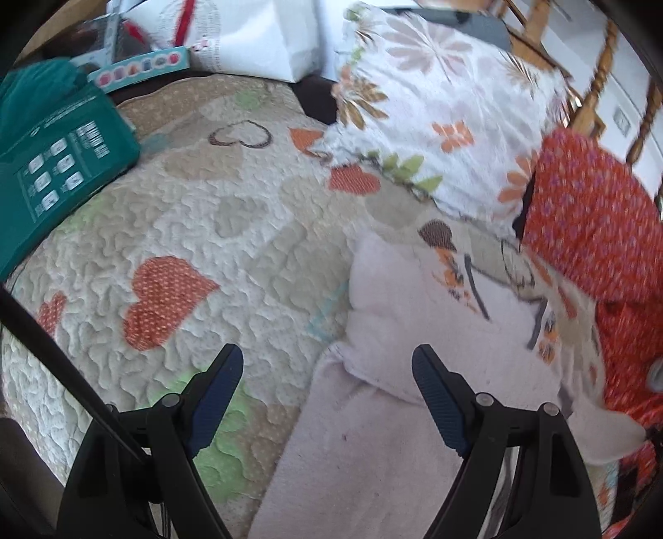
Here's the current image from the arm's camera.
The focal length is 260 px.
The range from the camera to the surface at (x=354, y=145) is 38.8 centimeters.
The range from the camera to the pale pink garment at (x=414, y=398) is 19.7 centimeters.
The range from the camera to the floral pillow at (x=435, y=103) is 34.1 centimeters.
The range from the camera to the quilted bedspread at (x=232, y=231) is 25.1 centimeters.
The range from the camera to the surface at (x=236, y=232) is 25.2 centimeters.
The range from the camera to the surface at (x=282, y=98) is 50.2 centimeters.
